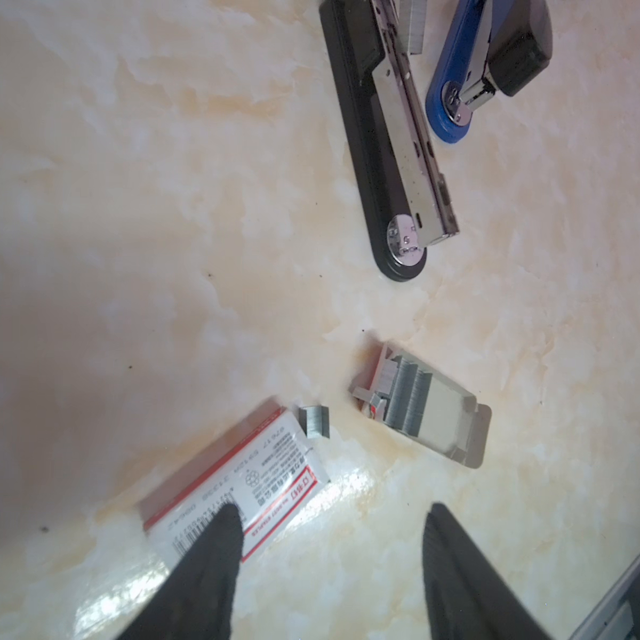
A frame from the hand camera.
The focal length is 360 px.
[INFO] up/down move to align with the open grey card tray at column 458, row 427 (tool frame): Down: 0.073 m.
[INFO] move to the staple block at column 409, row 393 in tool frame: Right: 0.046 m, down: 0.038 m and forward: 0.101 m.
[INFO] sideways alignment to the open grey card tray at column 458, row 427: Right: 0.083 m.
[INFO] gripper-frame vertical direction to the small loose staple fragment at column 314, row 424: Down.
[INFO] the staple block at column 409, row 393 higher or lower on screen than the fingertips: Higher.
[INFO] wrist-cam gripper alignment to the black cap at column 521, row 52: Right: 0.106 m and up: 0.122 m.
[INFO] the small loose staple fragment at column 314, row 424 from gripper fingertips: 0.084 m.
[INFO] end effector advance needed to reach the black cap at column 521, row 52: 0.173 m.
